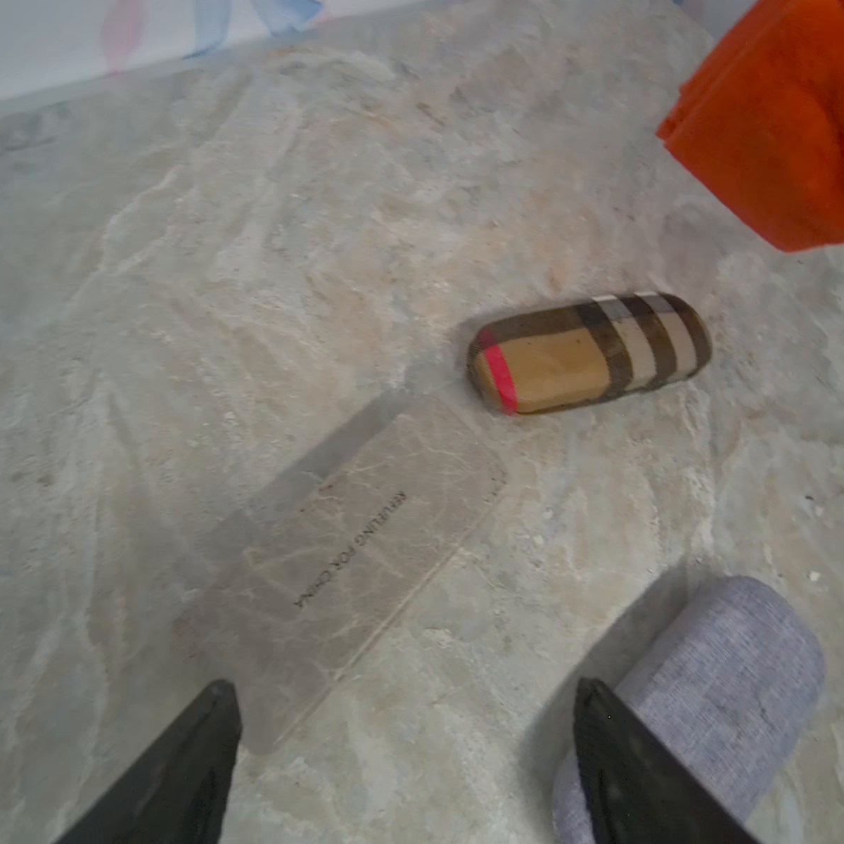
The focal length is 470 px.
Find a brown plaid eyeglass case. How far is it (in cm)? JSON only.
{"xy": [571, 356], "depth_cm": 26.9}
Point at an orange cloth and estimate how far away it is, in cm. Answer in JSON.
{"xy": [792, 92], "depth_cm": 22.8}
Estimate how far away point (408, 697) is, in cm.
22.3
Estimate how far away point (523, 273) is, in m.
0.337
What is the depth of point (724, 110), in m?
0.245
